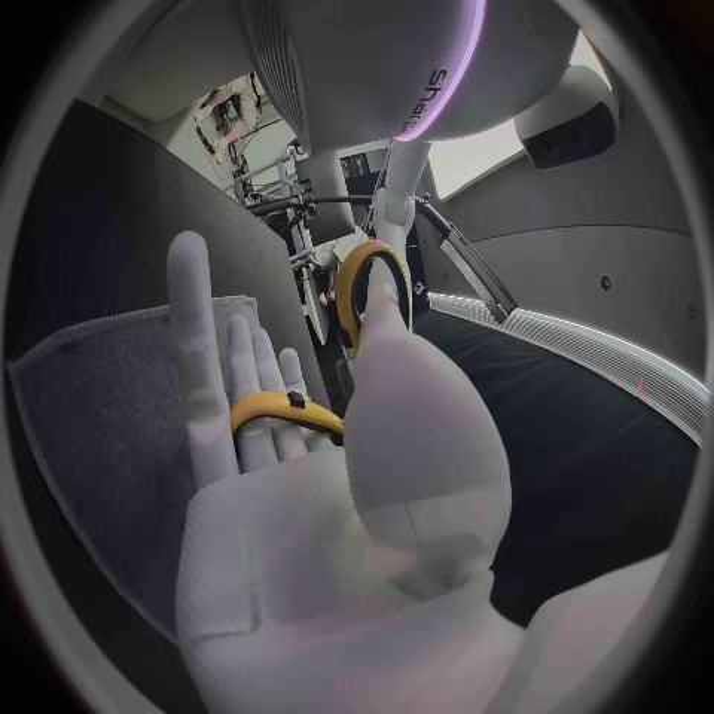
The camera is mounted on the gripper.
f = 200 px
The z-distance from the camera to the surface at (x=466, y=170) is 140cm.
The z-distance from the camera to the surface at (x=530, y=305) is 124cm.
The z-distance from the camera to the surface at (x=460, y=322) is 212cm.
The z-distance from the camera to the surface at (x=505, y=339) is 151cm.
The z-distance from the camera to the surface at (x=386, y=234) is 51cm.
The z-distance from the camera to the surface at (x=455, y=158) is 146cm.
